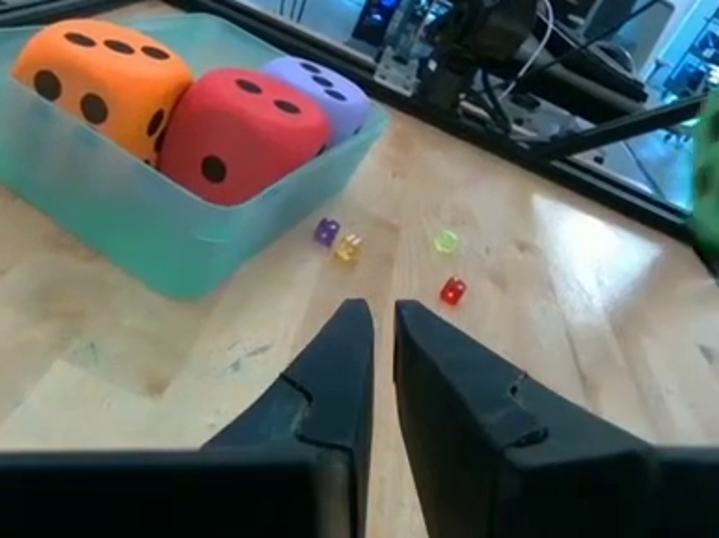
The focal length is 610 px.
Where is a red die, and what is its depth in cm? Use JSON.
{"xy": [248, 127], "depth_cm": 33.6}
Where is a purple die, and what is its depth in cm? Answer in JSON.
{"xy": [326, 229], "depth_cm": 41.5}
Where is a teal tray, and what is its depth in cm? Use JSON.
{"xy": [181, 239], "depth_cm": 29.5}
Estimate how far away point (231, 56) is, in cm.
53.4
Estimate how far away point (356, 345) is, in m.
0.086
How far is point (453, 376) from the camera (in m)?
0.075
